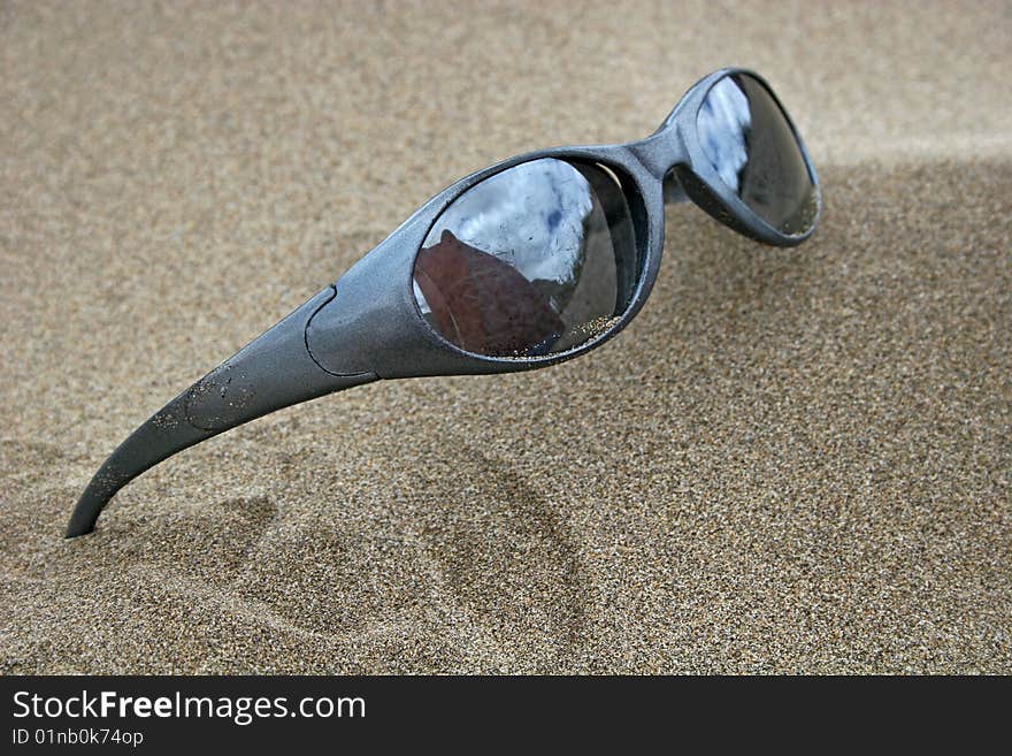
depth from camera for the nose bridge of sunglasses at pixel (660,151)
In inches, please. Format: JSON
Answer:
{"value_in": 14.6}
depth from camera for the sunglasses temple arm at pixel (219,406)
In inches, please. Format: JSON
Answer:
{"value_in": 13.2}
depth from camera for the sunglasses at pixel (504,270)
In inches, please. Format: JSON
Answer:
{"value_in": 13.5}
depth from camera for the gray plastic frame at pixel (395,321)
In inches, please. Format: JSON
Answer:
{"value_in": 12.8}
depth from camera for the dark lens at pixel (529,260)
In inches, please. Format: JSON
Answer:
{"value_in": 13.7}
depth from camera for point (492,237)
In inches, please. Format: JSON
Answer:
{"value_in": 13.5}
